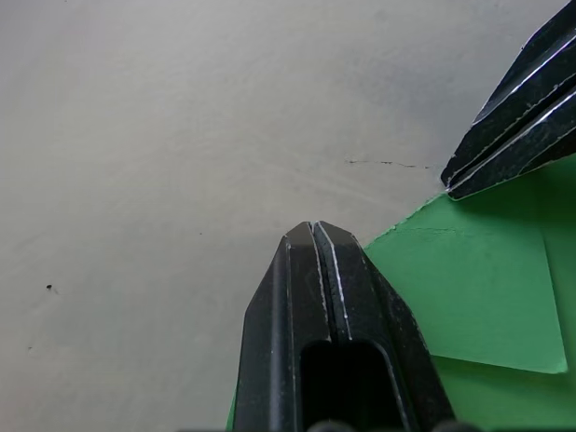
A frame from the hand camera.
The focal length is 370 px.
1. How far does the camera sit from pixel (174, 257)?
Its depth is about 10.5 centimetres.
2. How far away from the viewer does pixel (407, 219) sit?
The depth is 10.4 centimetres.
3. Quick one: depth of pixel (430, 204)?
10.6 centimetres from the camera.
